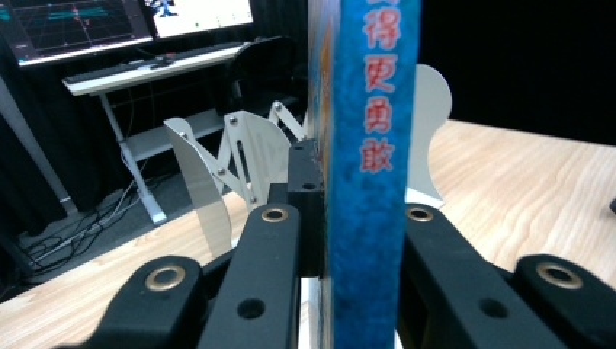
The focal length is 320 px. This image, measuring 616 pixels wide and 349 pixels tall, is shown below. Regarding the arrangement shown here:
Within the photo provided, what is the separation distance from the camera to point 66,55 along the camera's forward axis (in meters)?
1.508

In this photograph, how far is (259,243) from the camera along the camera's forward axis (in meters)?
0.067

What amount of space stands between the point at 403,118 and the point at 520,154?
54.2 cm

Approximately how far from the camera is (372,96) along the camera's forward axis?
0.050 m

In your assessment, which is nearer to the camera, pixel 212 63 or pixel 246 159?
pixel 246 159

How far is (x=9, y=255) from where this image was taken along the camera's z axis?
1.210 meters

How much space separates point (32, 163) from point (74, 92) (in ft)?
2.562

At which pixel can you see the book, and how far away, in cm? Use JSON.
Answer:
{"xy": [371, 146], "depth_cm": 5.2}

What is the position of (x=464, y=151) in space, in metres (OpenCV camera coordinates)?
(0.258, -0.038, 0.520)

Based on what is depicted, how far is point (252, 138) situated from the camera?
371 mm

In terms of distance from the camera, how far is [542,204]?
0.383m

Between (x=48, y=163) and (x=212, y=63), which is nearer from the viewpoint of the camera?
(x=212, y=63)

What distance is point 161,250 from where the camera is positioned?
408 mm

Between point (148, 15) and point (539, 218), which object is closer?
point (539, 218)

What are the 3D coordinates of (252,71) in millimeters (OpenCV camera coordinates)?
(-316, -578, 1770)

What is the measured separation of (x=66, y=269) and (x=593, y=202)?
1858 mm

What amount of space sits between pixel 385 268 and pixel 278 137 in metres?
0.327

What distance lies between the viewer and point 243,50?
1.497 m
